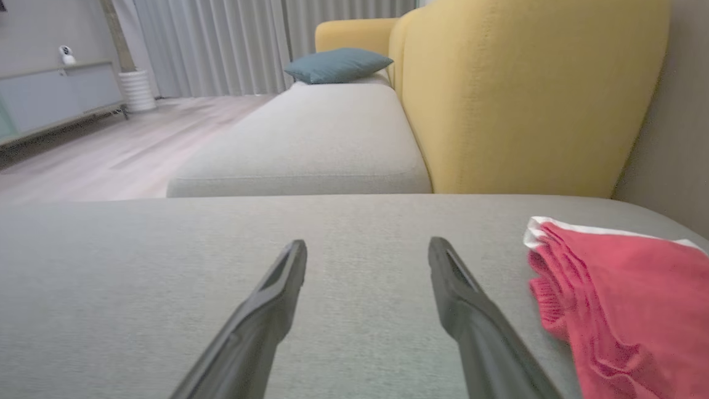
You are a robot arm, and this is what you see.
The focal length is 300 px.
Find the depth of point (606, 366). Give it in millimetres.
It's roughly 147mm from the lens.
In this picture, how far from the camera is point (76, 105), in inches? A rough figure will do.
About 91in.
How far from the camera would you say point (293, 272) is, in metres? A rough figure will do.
Close to 0.09m.
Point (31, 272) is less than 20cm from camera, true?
no
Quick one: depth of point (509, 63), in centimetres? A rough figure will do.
I'd say 44cm.
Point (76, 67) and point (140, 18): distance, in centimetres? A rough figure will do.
approx 154cm
